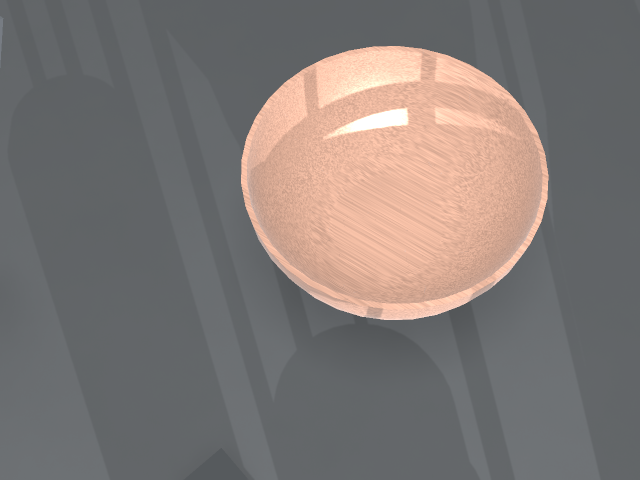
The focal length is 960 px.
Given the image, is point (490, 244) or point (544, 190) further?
point (490, 244)

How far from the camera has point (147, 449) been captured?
497 millimetres

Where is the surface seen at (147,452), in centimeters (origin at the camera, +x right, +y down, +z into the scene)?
(-8.9, 11.0, 49.6)

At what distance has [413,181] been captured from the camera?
564 millimetres

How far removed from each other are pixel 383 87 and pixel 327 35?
0.087 metres

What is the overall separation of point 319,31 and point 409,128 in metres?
0.105

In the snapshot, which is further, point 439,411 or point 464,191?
point 464,191

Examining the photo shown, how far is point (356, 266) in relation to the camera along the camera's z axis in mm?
539

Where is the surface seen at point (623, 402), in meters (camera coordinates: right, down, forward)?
(0.161, 0.086, 0.506)

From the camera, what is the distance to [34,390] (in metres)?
0.512

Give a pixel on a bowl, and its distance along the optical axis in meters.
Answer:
(394, 181), 0.564 meters

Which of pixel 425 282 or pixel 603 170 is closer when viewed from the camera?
pixel 425 282

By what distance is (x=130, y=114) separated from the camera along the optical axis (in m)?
0.592

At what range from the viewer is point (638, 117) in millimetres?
589

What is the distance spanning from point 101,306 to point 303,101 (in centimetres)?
16.1

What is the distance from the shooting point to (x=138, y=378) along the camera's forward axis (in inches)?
20.25

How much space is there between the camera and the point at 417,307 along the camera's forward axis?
1.509 feet

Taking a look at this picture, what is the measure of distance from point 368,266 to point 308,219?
44 millimetres
